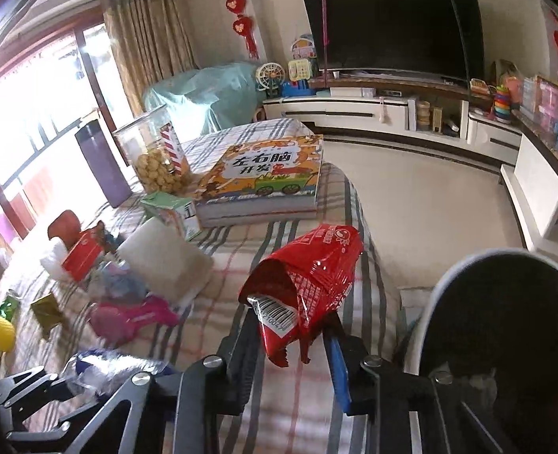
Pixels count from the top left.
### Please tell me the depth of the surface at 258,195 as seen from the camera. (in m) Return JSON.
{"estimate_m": 0.26}

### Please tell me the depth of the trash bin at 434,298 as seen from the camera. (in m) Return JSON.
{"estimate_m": 0.12}

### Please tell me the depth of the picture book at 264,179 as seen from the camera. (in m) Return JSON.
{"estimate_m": 0.28}

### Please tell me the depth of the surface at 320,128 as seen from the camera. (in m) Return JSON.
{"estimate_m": 1.69}

